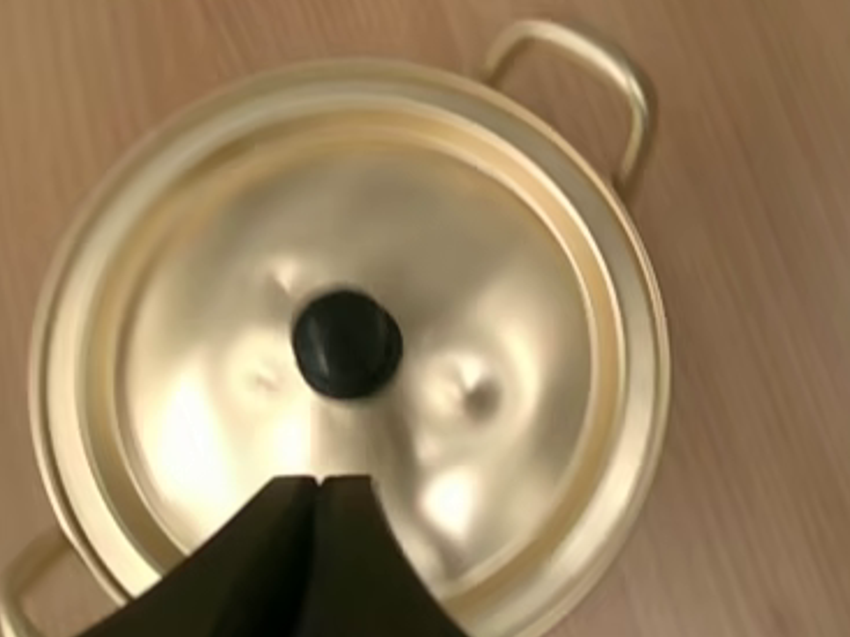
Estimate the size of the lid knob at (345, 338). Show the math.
Physical size ~ 2.7 cm
Edges: (330, 293), (365, 396)
Size in the image = sqrt((365 - 330)**2 + (396 - 293)**2) = 109 px
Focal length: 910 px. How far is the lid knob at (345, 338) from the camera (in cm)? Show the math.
Distance from the camera = focal length * physical size / size in the image = 910 * 2.7 / 109 = 22.5 cm
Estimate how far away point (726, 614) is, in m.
0.284
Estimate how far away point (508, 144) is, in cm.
25.4
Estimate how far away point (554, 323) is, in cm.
24.6
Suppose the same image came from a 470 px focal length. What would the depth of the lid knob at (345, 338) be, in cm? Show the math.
Distance from the camera = focal length * physical size / size in the image = 470 * 2.7 / 109 = 11.6 cm
